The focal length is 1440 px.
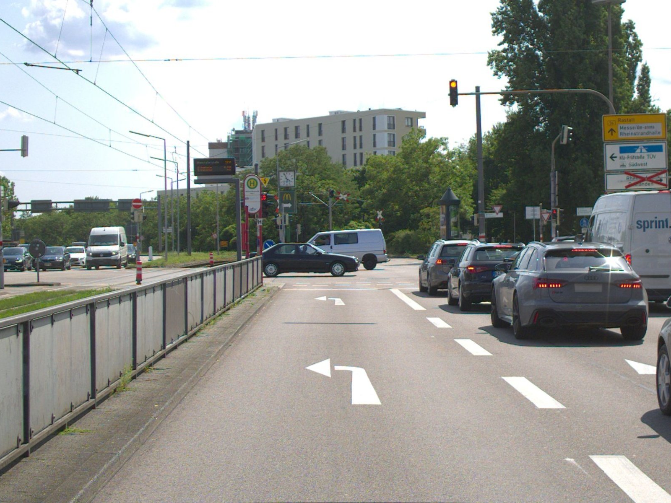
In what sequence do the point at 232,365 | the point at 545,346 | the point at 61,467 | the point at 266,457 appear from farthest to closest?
the point at 545,346, the point at 232,365, the point at 266,457, the point at 61,467

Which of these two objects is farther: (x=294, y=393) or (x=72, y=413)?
(x=294, y=393)

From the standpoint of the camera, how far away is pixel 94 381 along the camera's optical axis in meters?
11.3

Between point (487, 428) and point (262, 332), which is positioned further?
point (262, 332)

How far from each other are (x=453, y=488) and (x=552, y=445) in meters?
1.93

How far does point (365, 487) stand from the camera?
8.85m

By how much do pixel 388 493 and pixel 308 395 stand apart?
206 inches

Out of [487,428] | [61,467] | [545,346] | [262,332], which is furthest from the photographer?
[262,332]

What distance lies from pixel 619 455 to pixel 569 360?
24.4 feet

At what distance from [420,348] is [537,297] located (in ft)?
9.26

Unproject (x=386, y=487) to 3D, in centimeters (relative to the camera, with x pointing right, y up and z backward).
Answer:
(31, -144, -881)

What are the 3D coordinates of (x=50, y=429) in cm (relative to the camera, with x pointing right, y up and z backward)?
(-191, -118, -961)

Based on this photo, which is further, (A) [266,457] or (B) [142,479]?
(A) [266,457]

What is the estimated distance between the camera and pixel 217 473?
9275 millimetres

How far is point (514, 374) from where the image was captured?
51.7 ft

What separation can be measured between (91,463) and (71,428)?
55.1 inches

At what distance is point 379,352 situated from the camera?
18.5 metres

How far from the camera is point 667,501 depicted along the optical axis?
8.31 metres

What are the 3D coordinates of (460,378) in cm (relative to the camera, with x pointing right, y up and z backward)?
(134, -135, -1541)

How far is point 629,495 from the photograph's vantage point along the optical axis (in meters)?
8.49

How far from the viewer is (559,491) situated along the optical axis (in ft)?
28.4

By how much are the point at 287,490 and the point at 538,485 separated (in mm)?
1592

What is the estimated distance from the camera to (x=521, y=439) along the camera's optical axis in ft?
35.4
